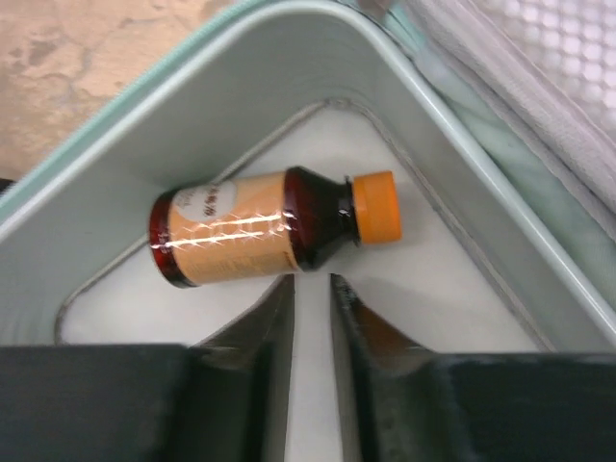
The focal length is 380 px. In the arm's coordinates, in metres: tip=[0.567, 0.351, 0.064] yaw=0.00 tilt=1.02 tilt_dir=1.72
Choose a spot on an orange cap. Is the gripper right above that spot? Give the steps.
Orange cap: pixel (377, 211)
Spot straight below the gripper: (327, 282)
Error right in the picture ≈ 0.026 m
Error up in the picture ≈ 0.026 m
Picture right, in the arm's axes = (cos(yaw), sin(yaw)) = (cos(0.00), sin(0.00)) = (1.000, 0.000)
Picture up, in the arm's axes = (-sin(yaw), cos(yaw)) = (0.000, 1.000)
Move = error right · picture right + error up · picture up = 0.026 · (1.000, 0.000) + 0.026 · (0.000, 1.000) = (0.026, 0.026) m
New position = tip + move = (0.567, 0.351) + (0.026, 0.026) = (0.593, 0.377) m
Distance to move = √(0.026² + 0.026²) = 0.037 m
Lined up (within 0.02 m)? 0.037 ≥ 0.02, so no
